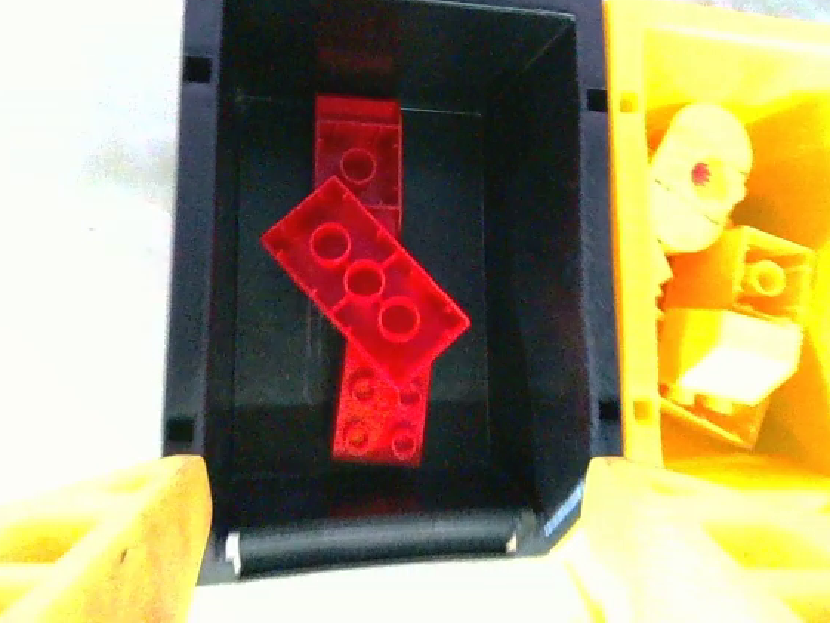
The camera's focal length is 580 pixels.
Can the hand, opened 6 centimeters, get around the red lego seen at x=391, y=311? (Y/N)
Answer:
Y.
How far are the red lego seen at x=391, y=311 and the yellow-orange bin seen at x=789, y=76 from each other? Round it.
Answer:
About 17 centimeters.
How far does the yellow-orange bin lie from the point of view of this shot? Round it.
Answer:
About 21 centimeters.
